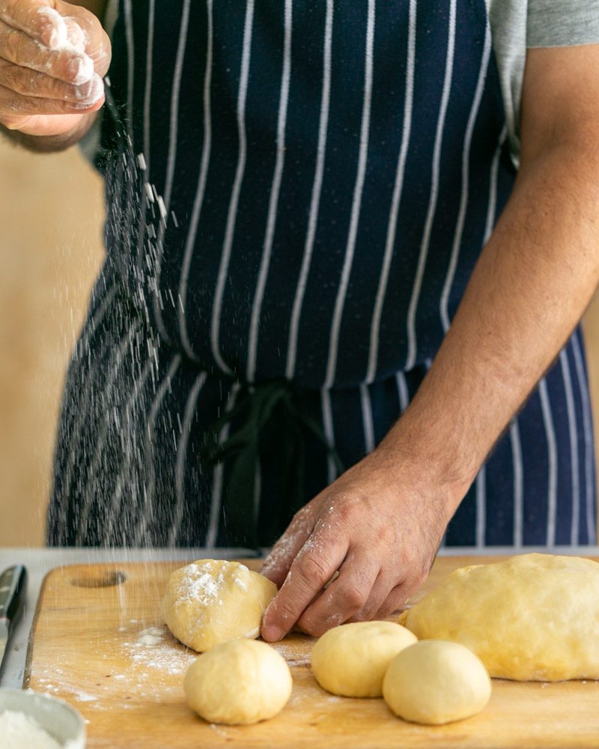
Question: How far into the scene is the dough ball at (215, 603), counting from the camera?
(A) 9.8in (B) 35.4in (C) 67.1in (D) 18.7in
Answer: (B)

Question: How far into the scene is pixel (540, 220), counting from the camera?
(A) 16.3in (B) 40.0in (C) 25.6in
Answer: (B)

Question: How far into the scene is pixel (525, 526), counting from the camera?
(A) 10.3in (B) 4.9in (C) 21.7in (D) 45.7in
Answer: (D)

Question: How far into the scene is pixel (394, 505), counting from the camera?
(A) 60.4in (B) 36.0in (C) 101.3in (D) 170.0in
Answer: (B)

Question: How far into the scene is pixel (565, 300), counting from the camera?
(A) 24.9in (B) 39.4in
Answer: (B)

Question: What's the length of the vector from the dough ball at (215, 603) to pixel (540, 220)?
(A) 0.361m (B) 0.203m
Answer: (A)

